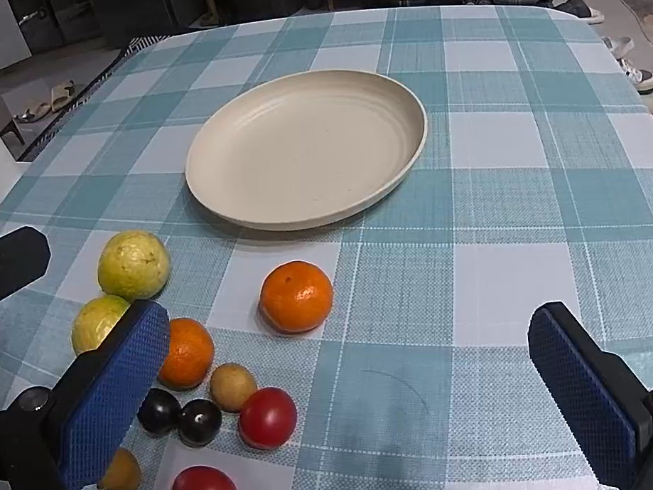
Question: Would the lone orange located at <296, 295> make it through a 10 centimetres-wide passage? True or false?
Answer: true

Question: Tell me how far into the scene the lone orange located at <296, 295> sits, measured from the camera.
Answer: approximately 22.8 centimetres

